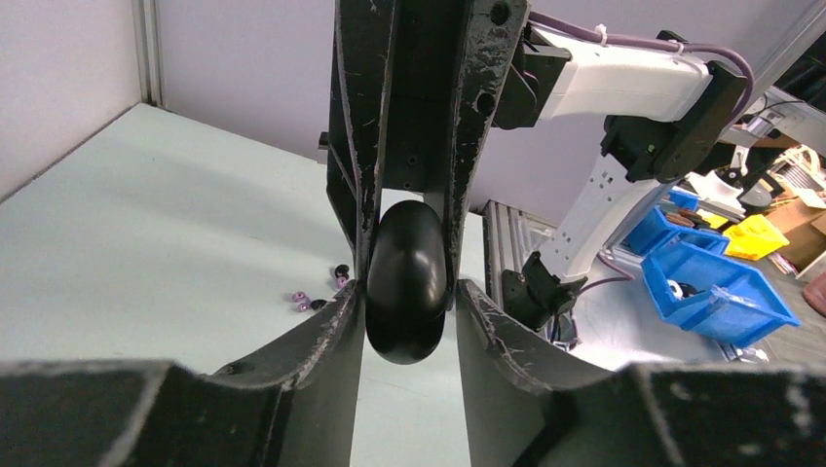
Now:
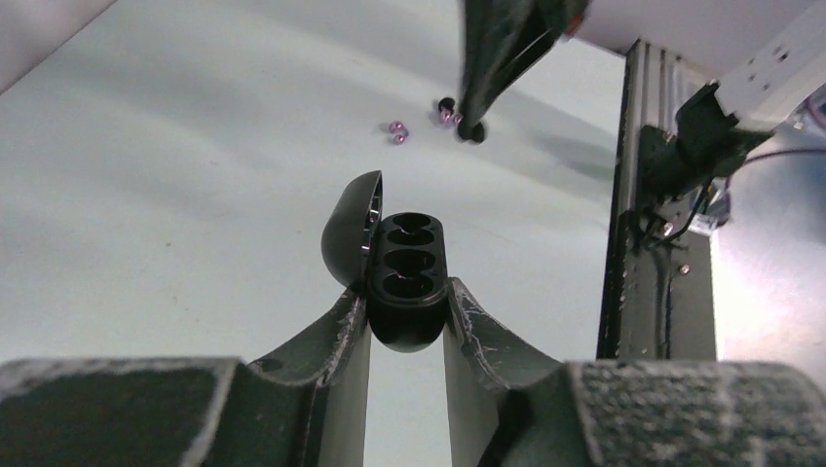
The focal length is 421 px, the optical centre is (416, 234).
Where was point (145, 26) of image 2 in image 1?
[43, 220]
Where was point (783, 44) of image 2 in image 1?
[575, 224]
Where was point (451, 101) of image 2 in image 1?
[345, 267]
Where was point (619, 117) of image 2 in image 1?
[484, 264]
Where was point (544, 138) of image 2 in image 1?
hidden
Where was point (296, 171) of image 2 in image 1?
[205, 351]
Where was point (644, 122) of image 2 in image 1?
[503, 266]
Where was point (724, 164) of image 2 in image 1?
[563, 306]
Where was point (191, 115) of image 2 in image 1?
[93, 306]
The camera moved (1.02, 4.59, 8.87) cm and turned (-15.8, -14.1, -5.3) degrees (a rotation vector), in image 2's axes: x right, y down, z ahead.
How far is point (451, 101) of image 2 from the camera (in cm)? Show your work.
Match in image 1: (345, 267)
Lens distortion: small
With the camera's turn undone = (345, 267) rotated by (15.8, 14.1, 5.3) degrees = (452, 148)
Shift in y = 148 - 101 = 47 px
Pixels from centre = 148 - 234 = -86 px
Depth = (focal length × move down - pixels from centre × move ahead) / shift = (421 × 4.59 - (-86) × 8.87) / 47 = (1932.39 - (-762.82)) / 47 = 2695.21 / 47 = 57.3 cm
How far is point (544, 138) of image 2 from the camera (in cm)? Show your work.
Match in image 1: hidden, so can't triangulate
Depth ≈ 58.0 cm
